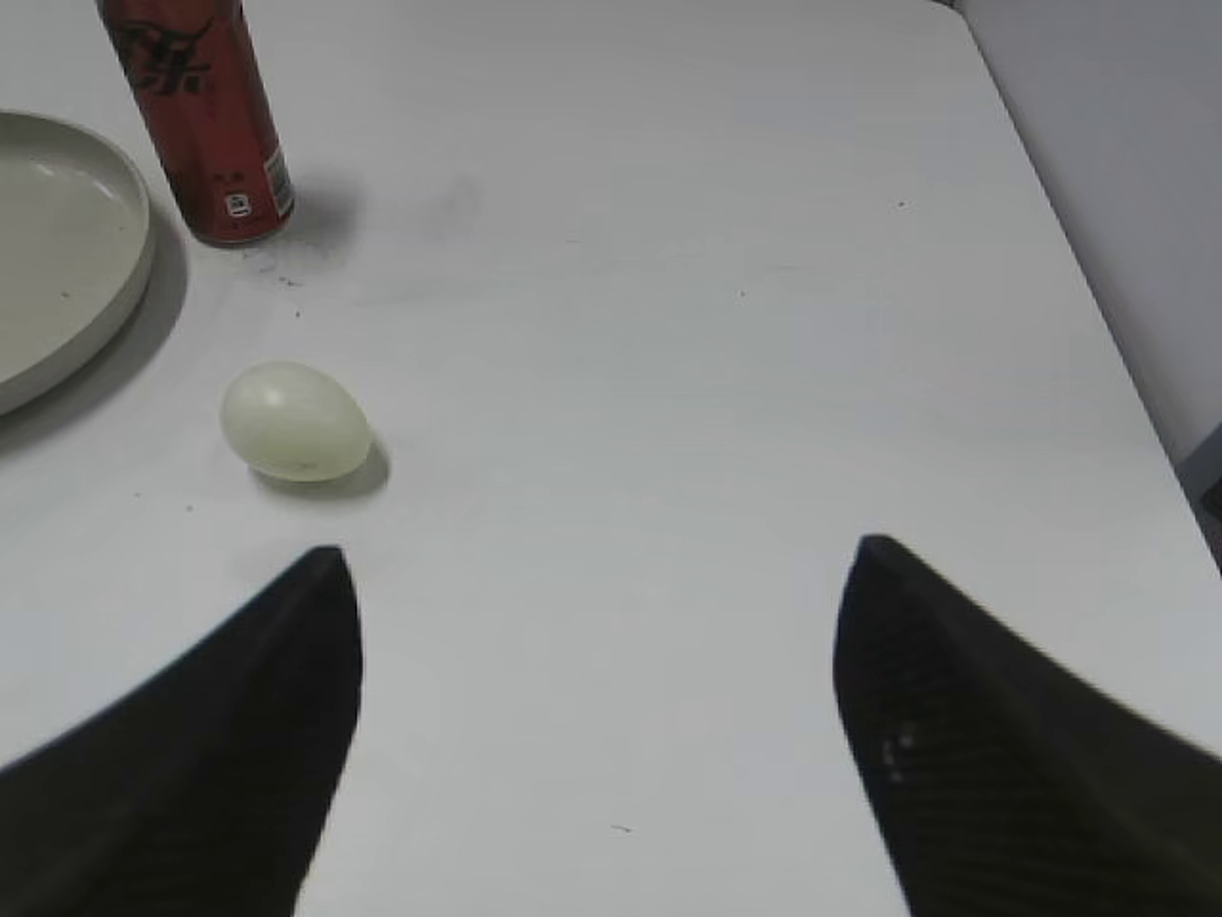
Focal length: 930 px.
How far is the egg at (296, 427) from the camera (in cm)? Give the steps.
True span ~ 4.5 cm
Opposite edges: (296, 363), (296, 480)
Span in pixels = 480 - 363 = 117 px
Depth = focal length * true span / span in pixels = 930 * 4.5 / 117 = 35.8 cm
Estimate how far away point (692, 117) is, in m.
0.546
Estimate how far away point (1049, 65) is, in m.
0.537
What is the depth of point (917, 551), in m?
0.374
